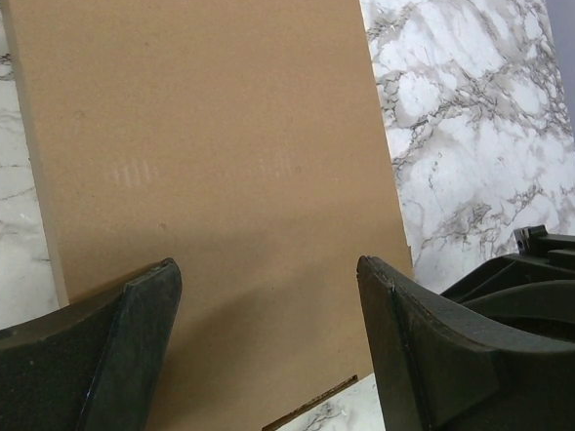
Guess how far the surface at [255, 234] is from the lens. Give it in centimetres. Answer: 17.2 cm
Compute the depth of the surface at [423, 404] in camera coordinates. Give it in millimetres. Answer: 84 mm
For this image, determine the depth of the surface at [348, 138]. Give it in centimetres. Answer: 21.3 cm
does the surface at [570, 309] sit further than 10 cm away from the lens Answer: Yes
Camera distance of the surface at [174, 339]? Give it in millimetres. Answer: 144 mm
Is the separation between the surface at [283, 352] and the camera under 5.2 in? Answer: No
